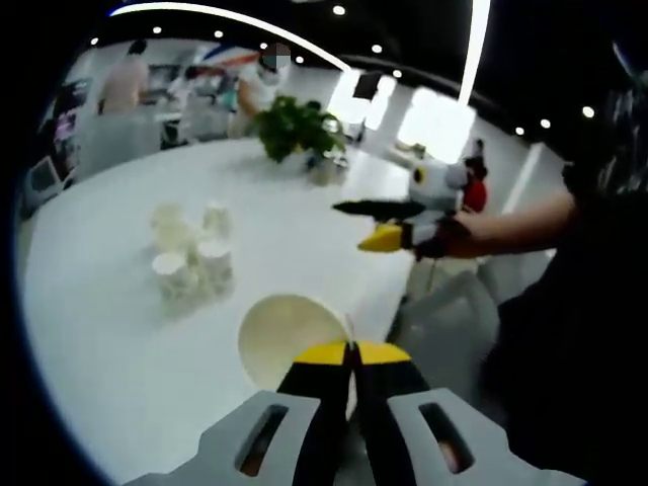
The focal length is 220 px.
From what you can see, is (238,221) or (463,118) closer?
(238,221)

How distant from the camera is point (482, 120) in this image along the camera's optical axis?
3.512m

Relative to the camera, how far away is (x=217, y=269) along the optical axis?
0.263 meters

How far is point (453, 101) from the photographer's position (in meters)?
3.603

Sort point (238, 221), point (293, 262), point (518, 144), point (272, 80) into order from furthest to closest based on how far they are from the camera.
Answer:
point (518, 144)
point (272, 80)
point (238, 221)
point (293, 262)

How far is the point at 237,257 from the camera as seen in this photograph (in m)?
0.376

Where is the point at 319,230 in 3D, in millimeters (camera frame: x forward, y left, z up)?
(544, 70, 48)

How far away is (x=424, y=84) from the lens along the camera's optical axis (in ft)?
12.056

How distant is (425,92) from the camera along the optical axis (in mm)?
3765

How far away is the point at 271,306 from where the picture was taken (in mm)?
118

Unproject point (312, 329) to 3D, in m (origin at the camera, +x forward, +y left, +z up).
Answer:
(0.114, 0.019, -0.045)

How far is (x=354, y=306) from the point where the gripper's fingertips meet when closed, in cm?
26.0

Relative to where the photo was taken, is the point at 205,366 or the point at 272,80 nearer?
the point at 205,366

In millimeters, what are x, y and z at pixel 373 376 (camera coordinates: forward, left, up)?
(77, -11, -52)

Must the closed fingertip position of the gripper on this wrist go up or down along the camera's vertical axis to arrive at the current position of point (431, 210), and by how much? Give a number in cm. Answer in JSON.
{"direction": "up", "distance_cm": 10.5}

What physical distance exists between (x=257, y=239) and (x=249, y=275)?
0.366ft

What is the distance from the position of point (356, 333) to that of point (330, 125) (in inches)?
28.92

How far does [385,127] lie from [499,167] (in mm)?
2873

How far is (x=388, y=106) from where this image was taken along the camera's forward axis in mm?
4250

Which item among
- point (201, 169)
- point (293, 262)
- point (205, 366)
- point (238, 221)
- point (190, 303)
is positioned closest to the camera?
point (205, 366)

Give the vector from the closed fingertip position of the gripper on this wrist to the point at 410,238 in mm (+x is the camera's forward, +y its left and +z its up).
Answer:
(110, -74, 62)

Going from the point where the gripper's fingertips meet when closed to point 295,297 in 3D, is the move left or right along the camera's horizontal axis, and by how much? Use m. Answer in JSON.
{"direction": "left", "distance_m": 0.027}

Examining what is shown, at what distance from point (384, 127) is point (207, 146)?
15.105 ft

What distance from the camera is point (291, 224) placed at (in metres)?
0.526

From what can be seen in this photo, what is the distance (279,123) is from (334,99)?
487.0cm

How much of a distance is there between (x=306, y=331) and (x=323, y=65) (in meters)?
5.986
